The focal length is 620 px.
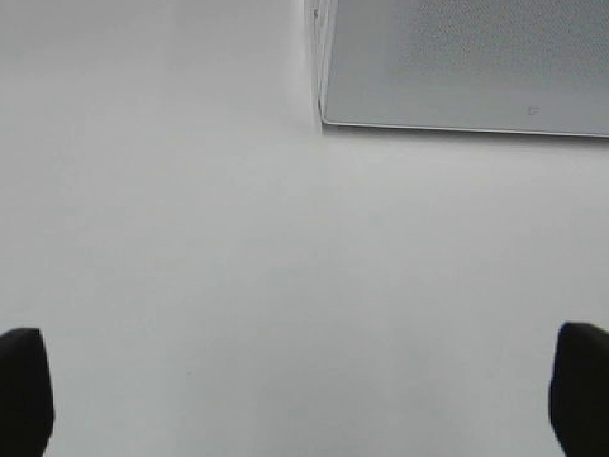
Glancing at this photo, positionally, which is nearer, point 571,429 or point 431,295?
point 571,429

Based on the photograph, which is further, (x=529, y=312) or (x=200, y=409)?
(x=529, y=312)

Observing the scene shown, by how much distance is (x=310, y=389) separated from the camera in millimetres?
371

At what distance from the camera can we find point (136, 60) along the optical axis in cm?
57.4

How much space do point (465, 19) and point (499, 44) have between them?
35 mm

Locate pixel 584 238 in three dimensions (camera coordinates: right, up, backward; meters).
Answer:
(0.200, -0.007, -0.451)

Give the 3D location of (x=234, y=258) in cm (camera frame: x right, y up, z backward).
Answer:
(-4.8, -2.1, -43.1)

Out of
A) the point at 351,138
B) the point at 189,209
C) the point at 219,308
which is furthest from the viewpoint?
the point at 351,138

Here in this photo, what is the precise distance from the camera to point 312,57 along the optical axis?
1.917 ft

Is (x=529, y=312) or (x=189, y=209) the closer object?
(x=529, y=312)

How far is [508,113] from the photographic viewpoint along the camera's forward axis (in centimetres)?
49.1

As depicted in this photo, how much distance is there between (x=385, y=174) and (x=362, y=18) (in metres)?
0.120

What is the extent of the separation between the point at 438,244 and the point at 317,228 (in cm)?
8.7

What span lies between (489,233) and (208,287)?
0.203m

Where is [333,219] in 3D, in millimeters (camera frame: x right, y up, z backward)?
(21, 7, -457)

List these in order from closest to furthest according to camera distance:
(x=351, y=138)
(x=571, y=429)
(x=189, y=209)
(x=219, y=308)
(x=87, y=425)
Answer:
(x=571, y=429), (x=87, y=425), (x=219, y=308), (x=189, y=209), (x=351, y=138)

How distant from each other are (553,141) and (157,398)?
0.368 m

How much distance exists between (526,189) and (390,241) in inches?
4.75

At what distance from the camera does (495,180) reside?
0.485 metres

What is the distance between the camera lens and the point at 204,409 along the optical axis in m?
0.361

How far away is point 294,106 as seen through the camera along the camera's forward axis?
0.538m

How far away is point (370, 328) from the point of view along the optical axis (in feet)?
1.309

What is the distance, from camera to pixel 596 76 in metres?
0.462
